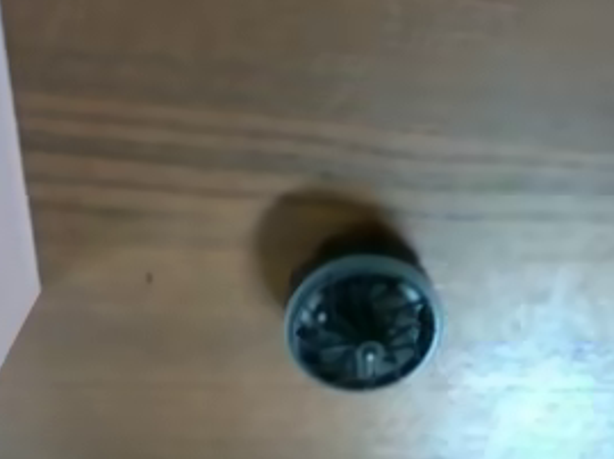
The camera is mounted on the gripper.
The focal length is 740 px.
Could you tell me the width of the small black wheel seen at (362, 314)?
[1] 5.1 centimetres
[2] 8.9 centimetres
[1] 5.1 centimetres
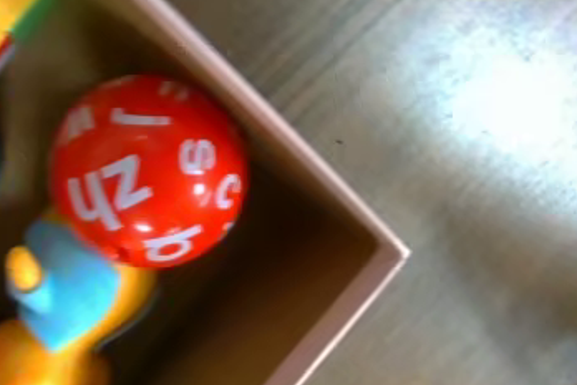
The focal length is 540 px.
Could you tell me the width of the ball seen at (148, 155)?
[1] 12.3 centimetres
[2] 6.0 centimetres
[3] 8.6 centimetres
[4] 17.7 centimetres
[2] 6.0 centimetres
